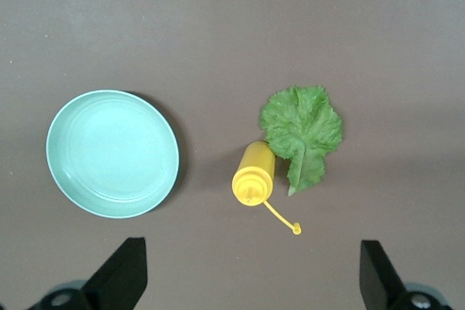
**Question:** If a person nudged the green lettuce leaf into line with the gripper, toward which side of the image would they nudge it?
**Answer:** left

**Question:** Is the gripper to the right or left of the yellow squeeze bottle in the image?
**Answer:** right

**Question:** Would the gripper fingertips undershoot the green lettuce leaf given a forward move of 300 mm?
**Answer:** yes

**Question:** To head to the green lettuce leaf, should the yellow squeeze bottle move down or up in the image?
**Answer:** up

